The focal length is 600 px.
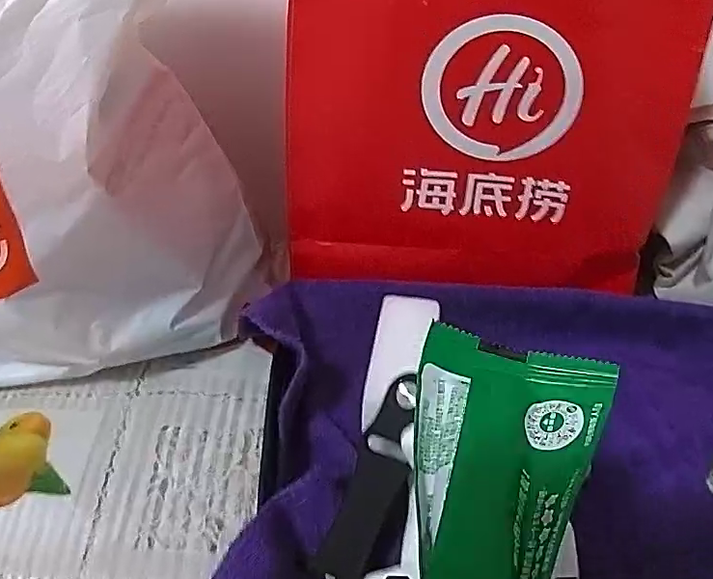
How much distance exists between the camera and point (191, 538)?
0.804 ft

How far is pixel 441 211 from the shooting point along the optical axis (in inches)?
13.53

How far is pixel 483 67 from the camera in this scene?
0.294 metres

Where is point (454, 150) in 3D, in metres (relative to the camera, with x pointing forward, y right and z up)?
(0.323, 0.051, 0.079)

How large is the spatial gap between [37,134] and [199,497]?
183 millimetres

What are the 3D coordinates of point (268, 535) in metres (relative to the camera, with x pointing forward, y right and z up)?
(0.208, -0.036, -0.089)

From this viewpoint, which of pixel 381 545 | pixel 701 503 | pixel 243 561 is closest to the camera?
pixel 243 561

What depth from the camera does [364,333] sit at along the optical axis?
1.125 ft

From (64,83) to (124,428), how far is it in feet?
0.590

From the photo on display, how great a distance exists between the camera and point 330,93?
1.015 ft

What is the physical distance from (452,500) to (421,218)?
26.5 cm

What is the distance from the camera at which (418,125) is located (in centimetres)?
31.6

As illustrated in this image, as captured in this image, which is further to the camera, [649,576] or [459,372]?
[649,576]

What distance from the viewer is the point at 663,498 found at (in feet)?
0.852

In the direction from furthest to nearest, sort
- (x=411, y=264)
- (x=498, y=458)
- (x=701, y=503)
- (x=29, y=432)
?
1. (x=411, y=264)
2. (x=29, y=432)
3. (x=701, y=503)
4. (x=498, y=458)

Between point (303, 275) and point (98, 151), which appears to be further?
point (303, 275)

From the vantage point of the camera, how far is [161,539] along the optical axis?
244 mm

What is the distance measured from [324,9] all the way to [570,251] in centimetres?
20.5

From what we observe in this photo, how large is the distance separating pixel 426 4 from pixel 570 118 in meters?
0.101

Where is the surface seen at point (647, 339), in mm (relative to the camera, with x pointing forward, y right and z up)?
(359, 191, -27)

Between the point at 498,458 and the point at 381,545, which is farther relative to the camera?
the point at 381,545

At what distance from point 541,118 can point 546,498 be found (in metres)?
0.262

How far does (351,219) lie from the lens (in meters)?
0.352
